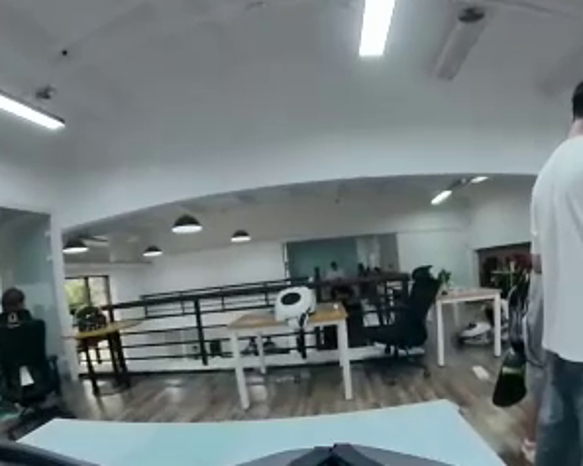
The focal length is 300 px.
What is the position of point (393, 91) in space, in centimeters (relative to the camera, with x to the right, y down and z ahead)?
(104.9, -157.3, 305.6)

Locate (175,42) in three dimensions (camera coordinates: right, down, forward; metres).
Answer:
(-1.129, -1.831, 2.681)

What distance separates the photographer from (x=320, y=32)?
2.649 metres

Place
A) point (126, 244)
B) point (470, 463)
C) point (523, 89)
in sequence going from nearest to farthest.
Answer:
point (470, 463) < point (523, 89) < point (126, 244)

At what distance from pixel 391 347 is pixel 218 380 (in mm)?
1830

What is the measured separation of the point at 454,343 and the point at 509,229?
3156 mm

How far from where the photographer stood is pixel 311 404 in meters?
2.084

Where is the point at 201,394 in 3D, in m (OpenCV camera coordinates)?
(-0.905, 1.479, 2.537)

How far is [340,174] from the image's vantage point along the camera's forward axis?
3029 mm

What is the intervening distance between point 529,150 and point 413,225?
8.684ft

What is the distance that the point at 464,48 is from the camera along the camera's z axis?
8.118 ft

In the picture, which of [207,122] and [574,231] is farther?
[207,122]

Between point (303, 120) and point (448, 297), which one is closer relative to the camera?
point (448, 297)

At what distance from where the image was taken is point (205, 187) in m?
3.168

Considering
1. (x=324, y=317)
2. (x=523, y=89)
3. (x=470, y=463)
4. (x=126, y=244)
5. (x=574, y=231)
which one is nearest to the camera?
(x=470, y=463)

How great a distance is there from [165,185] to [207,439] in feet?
10.019

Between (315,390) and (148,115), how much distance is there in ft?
11.178

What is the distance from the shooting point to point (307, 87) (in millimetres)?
3136

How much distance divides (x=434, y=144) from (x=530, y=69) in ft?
5.062

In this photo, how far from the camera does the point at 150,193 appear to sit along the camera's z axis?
3244 millimetres

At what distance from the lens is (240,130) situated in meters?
3.180

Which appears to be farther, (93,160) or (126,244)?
(126,244)

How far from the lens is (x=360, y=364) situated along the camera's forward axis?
110.30 inches
